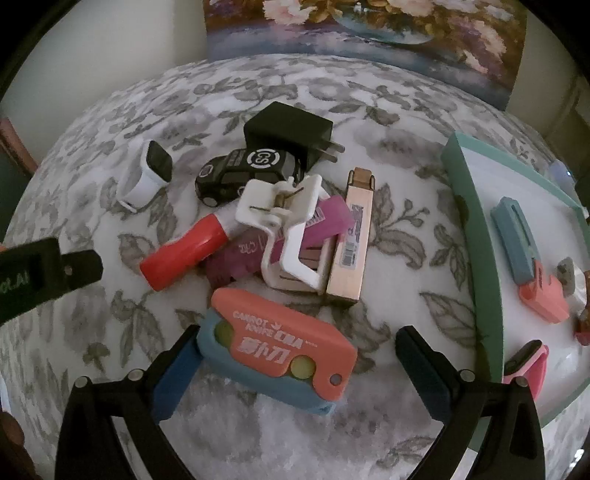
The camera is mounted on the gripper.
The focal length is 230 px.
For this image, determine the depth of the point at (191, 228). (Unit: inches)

That's 4.3 in.

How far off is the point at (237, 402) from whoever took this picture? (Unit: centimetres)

Roughly 9.5 cm from the viewpoint.

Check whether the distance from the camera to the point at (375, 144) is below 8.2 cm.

no

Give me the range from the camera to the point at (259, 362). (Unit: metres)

It's 0.084 m away.

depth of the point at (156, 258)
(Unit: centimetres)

That's 10.2 cm.

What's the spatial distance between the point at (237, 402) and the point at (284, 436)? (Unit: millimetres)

Around 29 mm, point to point.

